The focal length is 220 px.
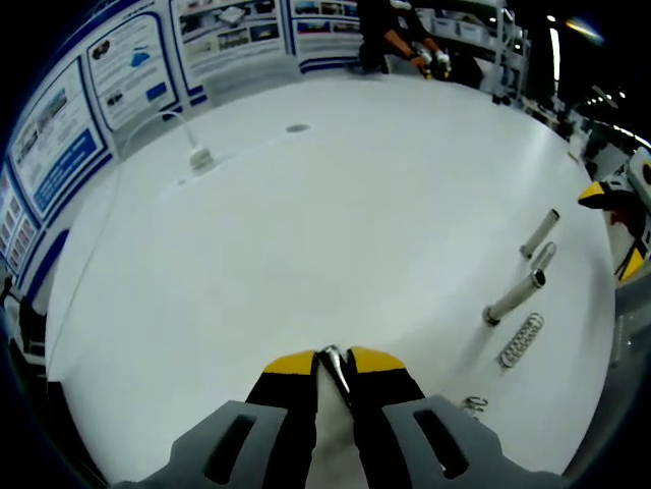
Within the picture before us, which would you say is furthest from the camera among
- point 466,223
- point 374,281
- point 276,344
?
point 466,223

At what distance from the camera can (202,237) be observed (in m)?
0.19

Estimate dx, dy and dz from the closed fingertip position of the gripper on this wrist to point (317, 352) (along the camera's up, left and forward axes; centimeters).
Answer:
(-0.3, 1.0, 0.3)

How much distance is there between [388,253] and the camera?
16.3cm

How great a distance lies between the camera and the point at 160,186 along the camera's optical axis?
27.0 cm

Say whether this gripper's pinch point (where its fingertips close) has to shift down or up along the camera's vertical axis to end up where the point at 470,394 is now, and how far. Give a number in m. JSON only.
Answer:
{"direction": "down", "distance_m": 0.034}

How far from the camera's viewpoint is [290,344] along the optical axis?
126 mm

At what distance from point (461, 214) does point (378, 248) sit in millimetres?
100

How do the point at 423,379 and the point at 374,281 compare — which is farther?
the point at 374,281

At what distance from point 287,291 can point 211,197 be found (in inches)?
6.54

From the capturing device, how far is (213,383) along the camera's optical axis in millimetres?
108

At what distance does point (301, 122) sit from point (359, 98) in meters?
0.24

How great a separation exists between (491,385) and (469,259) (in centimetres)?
10.4

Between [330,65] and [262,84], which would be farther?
[330,65]

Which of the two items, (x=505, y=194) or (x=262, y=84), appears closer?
(x=505, y=194)

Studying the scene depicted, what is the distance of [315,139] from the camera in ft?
0.97

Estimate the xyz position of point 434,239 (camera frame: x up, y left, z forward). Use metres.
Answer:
(0.008, -0.089, 0.168)

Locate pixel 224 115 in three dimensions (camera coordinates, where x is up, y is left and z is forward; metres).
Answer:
(0.395, 0.310, 0.493)

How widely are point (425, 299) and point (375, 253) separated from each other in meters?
0.05

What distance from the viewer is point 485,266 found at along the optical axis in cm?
14.8

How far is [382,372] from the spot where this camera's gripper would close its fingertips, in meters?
0.04

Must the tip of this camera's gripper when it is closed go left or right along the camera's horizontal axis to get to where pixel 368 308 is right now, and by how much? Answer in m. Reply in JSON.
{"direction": "right", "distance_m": 0.022}

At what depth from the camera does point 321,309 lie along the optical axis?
14.0 centimetres

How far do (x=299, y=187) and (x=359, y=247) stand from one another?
0.10 metres

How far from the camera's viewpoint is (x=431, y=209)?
0.19 m

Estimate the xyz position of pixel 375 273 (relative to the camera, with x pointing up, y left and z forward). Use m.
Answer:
(-0.017, -0.033, 0.153)

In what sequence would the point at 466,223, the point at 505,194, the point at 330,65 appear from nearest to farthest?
the point at 466,223
the point at 505,194
the point at 330,65
